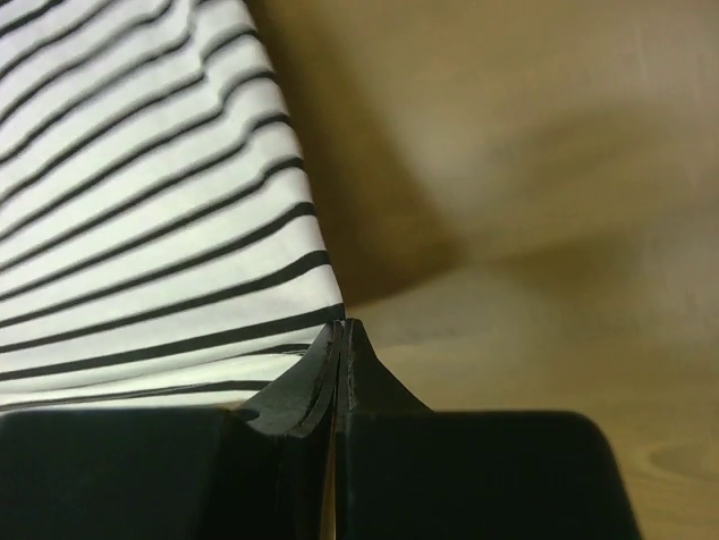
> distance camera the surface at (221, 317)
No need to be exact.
Close to 9 inches.
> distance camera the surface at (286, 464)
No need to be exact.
Close to 2 inches.
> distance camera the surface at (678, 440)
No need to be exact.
Close to 7 inches.
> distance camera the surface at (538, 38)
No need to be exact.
Close to 6 inches.
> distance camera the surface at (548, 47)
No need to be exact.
Close to 6 inches.
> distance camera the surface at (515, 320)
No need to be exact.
Close to 8 inches.
